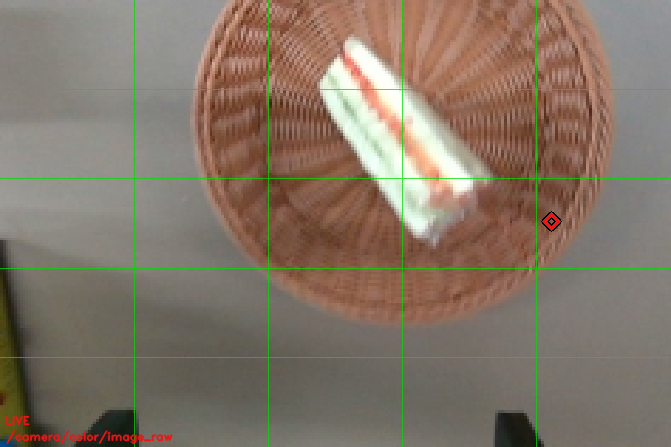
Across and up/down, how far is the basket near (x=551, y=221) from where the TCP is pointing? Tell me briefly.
Go 15.0 centimeters right and 0.9 centimeters up.
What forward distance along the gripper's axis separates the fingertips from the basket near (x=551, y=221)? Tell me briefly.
29.1 centimeters in the pointing direction.
